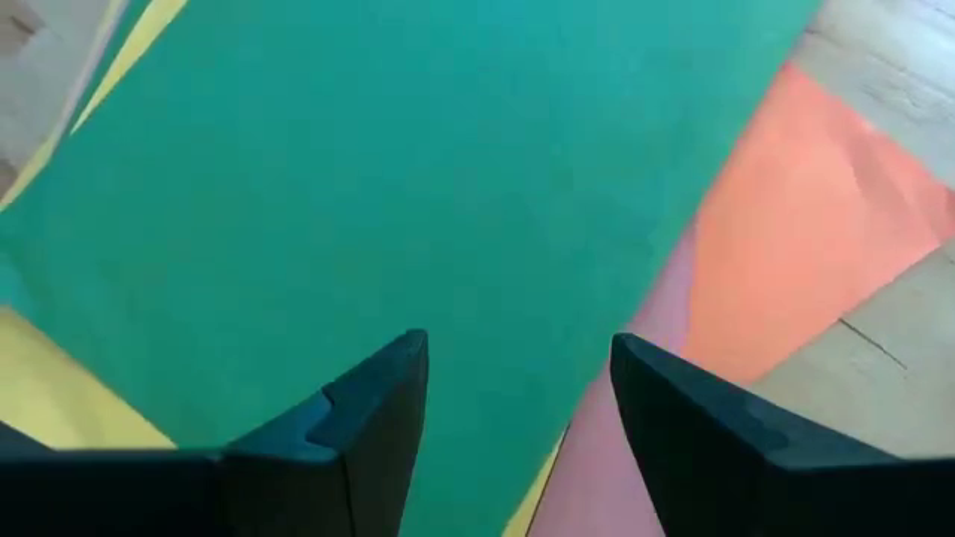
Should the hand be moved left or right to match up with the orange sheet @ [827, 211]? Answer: Confirmed: right.
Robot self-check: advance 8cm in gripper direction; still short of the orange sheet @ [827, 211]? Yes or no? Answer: no
